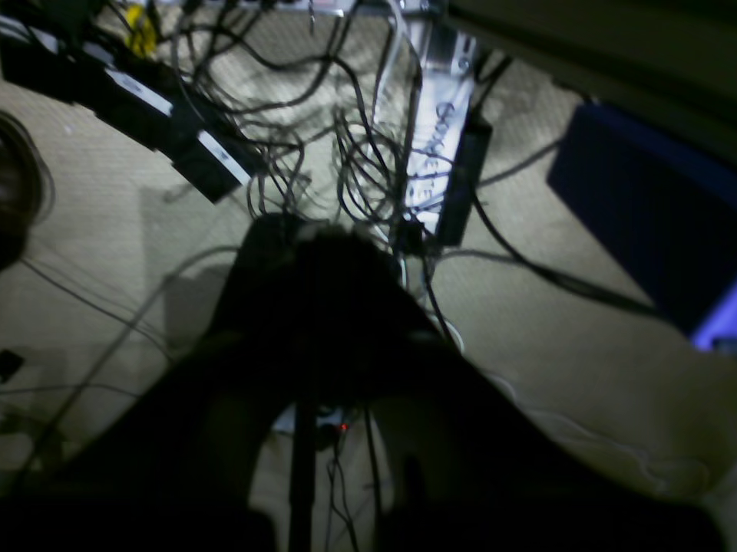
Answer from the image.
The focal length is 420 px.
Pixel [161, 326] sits 80.8 centimeters from the camera.
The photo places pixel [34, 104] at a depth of 56.7 centimeters.
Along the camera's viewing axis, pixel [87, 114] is 57.7 centimeters out.
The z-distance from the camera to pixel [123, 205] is 65.9 centimeters.
